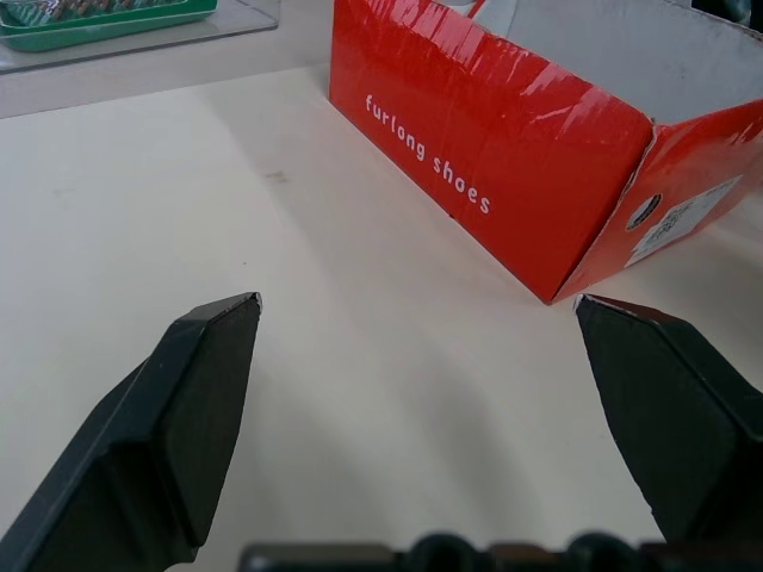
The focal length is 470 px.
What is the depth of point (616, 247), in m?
0.182
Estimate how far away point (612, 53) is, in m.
0.266
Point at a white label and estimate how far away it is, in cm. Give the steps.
Location: (683, 221)
Endpoints: (631, 263), (723, 182)
Apparent span = √((723 − 631)² + (263 − 182)²) = 123 px
Actual span ≈ 5.2 cm
Distance = focal length × actual span ÷ apparent span = 470 × 5.2 ÷ 123 = 19.9 cm
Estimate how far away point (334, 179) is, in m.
0.226
